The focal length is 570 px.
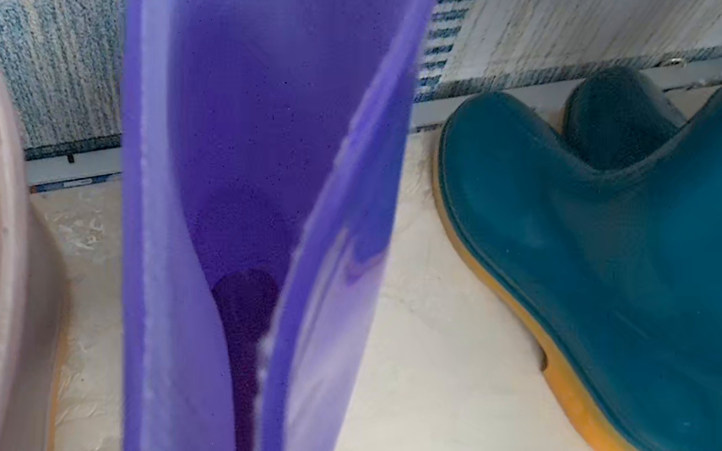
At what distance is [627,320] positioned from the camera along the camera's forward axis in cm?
33.1

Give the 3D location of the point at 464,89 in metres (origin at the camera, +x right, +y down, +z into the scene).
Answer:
(0.075, -0.099, 0.515)

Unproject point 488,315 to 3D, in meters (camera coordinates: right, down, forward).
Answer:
(0.077, 0.057, 0.392)

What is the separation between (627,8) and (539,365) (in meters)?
0.276

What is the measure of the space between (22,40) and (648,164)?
0.341 m

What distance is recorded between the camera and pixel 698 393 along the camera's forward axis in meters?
0.315

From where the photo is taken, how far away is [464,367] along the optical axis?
37.0 centimetres

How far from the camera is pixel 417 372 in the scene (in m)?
0.361

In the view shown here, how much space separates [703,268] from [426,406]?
145mm

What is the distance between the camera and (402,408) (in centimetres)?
34.6

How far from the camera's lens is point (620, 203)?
328mm

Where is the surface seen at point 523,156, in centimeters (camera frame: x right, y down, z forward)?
(9.1, -3.5, 38.6)

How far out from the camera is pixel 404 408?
1.138ft

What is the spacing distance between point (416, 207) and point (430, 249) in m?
0.031

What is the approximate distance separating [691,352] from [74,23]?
0.366 meters

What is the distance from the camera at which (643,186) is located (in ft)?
1.037

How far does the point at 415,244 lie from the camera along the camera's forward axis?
16.00 inches
